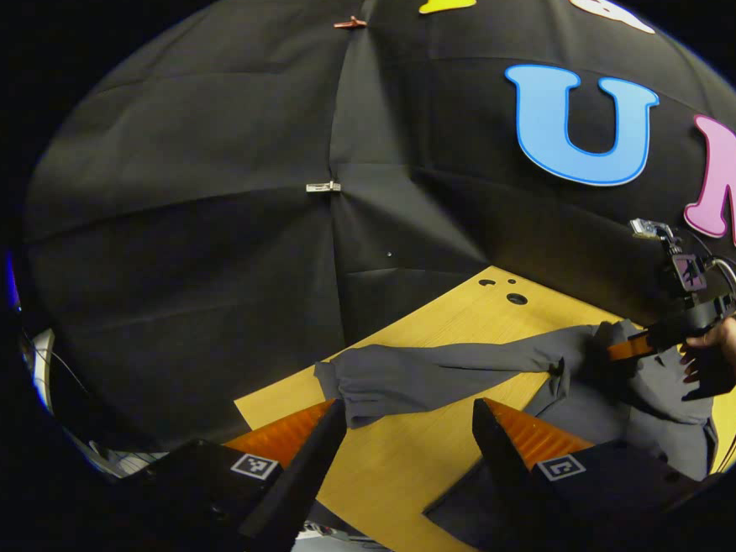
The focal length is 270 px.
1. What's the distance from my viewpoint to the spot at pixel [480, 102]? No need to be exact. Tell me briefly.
Its depth is about 45 cm.
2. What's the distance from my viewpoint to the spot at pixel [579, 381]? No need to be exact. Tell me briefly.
Its depth is about 29 cm.
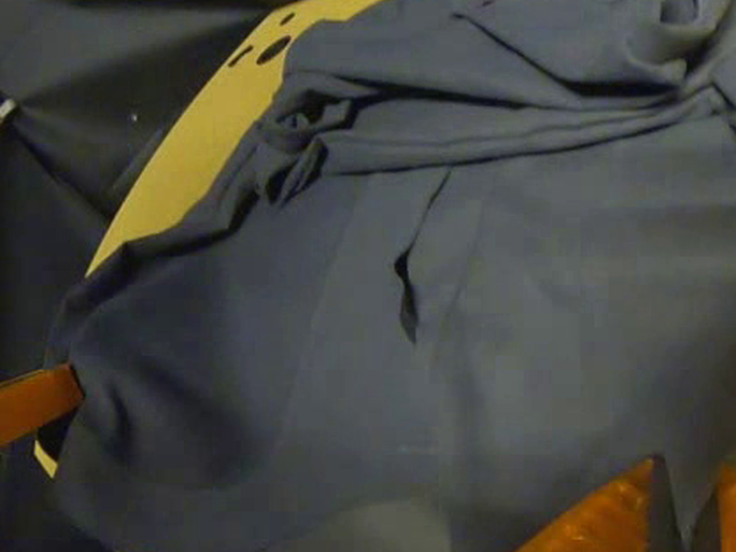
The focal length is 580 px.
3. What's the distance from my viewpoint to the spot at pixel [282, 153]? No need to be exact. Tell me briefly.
Its depth is about 43 cm.
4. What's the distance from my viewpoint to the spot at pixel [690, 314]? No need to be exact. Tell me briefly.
Its depth is about 20 cm.
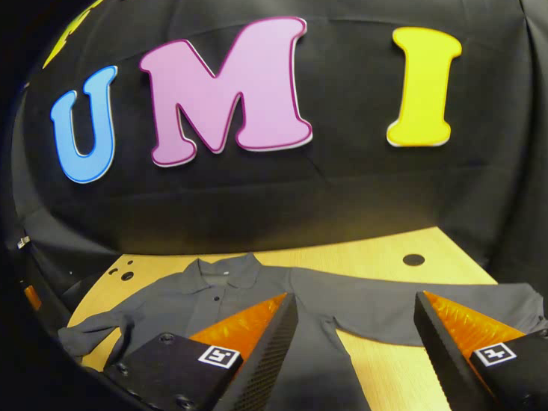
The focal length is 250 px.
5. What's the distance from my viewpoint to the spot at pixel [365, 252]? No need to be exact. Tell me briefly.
Its depth is about 56 cm.
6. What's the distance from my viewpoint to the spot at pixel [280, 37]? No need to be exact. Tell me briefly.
Its depth is about 33 cm.
